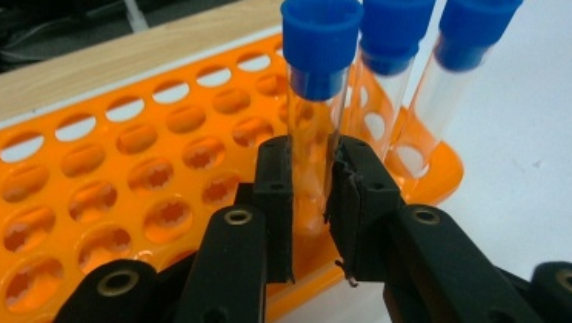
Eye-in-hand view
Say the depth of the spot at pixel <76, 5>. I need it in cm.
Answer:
124.2cm
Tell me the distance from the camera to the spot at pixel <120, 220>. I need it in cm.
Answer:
12.0cm
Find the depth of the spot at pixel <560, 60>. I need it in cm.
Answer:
24.4cm
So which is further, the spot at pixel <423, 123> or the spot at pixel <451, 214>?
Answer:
the spot at pixel <451, 214>
